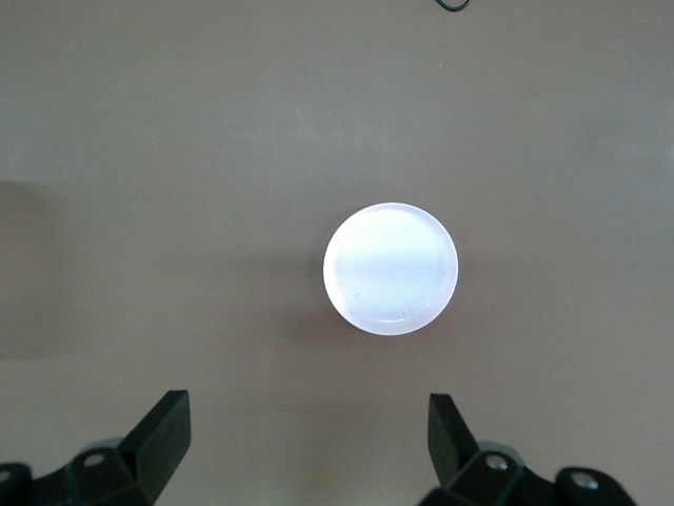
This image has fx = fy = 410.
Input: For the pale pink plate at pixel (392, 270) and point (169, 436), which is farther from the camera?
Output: The pale pink plate at pixel (392, 270).
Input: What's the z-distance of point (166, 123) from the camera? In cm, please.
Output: Roughly 54.9 centimeters.
